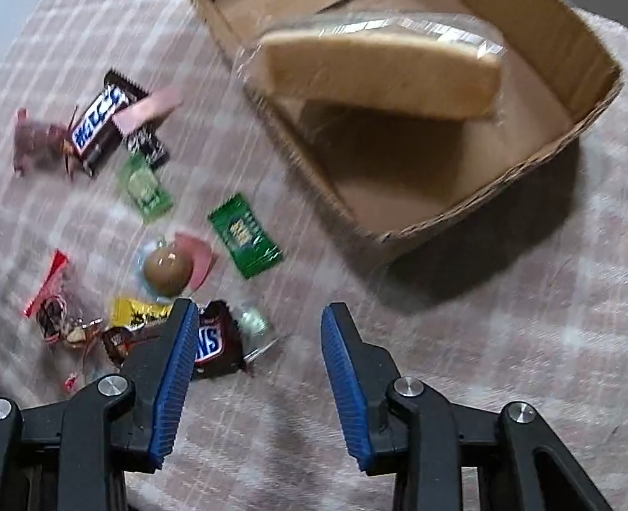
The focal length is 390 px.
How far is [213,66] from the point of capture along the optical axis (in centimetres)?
25.0

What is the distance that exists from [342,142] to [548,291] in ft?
0.47

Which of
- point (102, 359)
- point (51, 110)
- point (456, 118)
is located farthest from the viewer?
point (51, 110)

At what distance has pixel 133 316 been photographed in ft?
0.68

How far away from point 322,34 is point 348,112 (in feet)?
0.25

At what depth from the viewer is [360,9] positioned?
0.23 m

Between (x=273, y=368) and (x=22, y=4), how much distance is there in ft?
1.73

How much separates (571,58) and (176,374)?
238mm

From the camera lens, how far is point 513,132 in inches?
7.77

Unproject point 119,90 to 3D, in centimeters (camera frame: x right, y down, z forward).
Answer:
(-13.8, -11.8, 23.8)

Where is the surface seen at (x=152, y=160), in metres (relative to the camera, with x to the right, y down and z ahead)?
(-0.105, -0.062, 0.237)

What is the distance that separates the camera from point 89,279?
230 millimetres

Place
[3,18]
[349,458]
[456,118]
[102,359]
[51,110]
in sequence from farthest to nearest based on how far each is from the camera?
[3,18], [51,110], [102,359], [349,458], [456,118]

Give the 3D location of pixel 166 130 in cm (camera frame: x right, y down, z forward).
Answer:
(-10.0, -8.5, 24.5)

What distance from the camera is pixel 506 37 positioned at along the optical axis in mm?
205

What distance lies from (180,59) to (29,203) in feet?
0.56

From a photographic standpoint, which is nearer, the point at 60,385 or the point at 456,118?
the point at 456,118

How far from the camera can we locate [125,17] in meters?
0.28

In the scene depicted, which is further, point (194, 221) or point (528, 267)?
point (194, 221)

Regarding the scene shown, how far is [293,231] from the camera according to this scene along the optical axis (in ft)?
0.71

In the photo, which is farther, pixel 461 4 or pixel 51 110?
pixel 51 110

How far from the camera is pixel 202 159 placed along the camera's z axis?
0.24 m

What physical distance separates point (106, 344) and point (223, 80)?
188 millimetres
